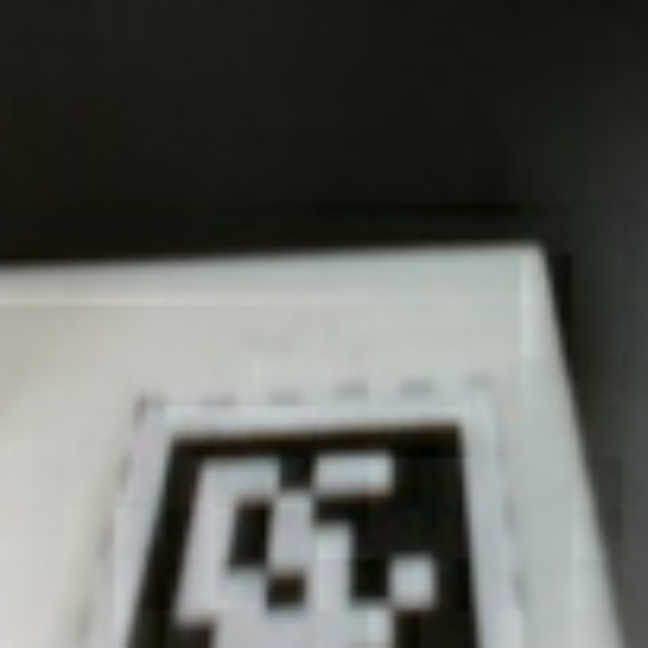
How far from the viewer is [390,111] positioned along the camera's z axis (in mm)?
86

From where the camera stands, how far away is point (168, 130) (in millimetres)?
88

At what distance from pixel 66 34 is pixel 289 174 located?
0.019m

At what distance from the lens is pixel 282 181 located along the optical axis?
88 millimetres

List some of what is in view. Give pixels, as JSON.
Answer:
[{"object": "black-and-white tag", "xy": [327, 581]}]

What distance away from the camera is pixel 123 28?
0.281 ft

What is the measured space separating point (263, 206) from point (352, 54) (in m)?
0.011

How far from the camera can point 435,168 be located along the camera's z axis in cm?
8.7

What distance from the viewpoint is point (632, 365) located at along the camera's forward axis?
0.091 m

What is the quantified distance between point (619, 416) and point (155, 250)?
0.043 m

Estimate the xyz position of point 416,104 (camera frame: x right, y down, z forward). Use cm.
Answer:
(0.8, -1.1, 8.6)

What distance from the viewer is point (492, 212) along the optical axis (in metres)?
0.088

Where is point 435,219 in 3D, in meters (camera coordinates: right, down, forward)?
(0.010, -0.005, 0.088)

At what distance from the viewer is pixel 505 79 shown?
0.084m
